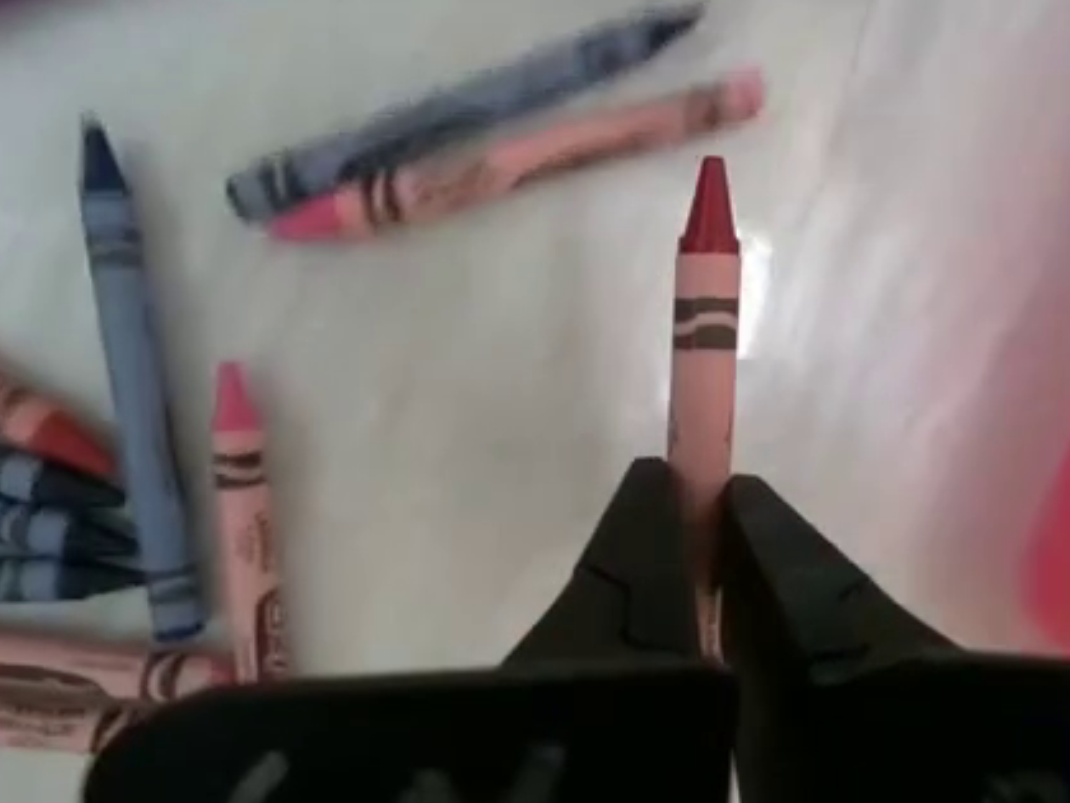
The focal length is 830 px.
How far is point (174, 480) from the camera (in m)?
0.141
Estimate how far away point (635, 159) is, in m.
0.159
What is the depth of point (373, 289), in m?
0.152
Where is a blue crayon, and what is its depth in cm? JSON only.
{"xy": [131, 335], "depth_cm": 14.0}
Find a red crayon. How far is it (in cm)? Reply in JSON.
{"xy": [706, 253], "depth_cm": 10.2}
